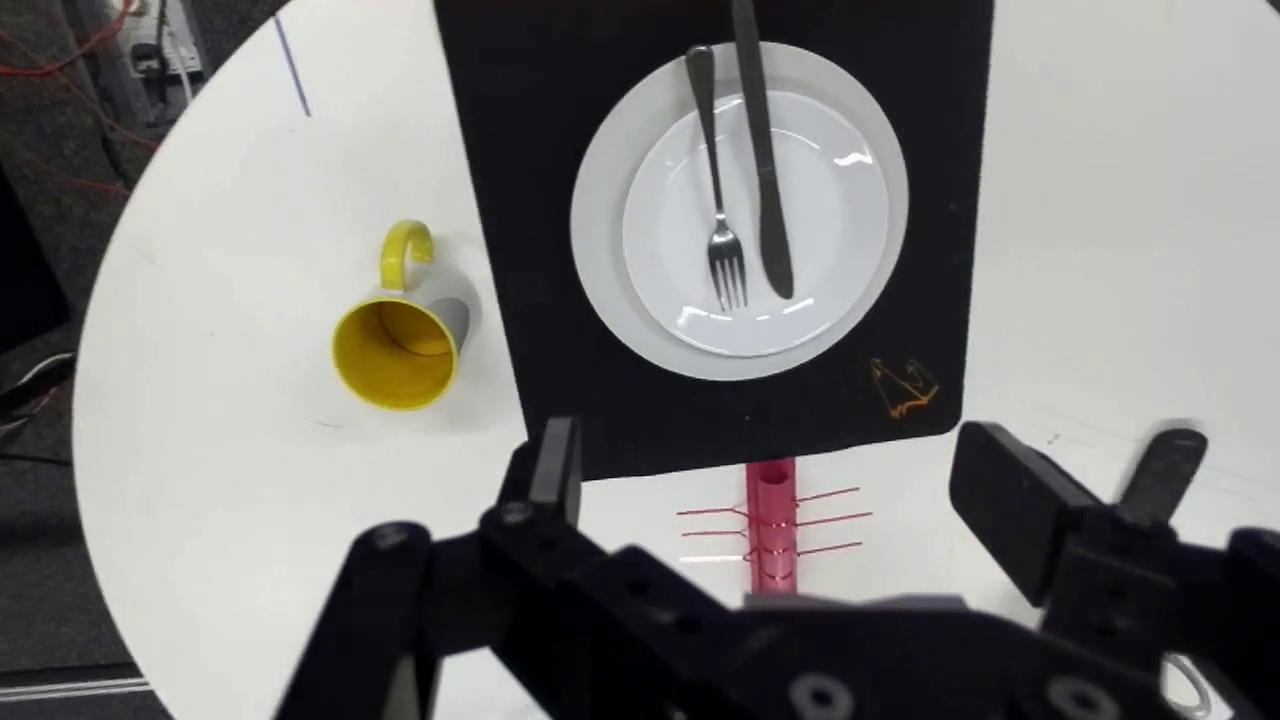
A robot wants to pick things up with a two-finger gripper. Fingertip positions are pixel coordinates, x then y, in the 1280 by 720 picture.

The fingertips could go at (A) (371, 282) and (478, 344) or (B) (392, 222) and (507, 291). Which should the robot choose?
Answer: A

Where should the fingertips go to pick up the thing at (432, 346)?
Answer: [[349, 292], [475, 358]]

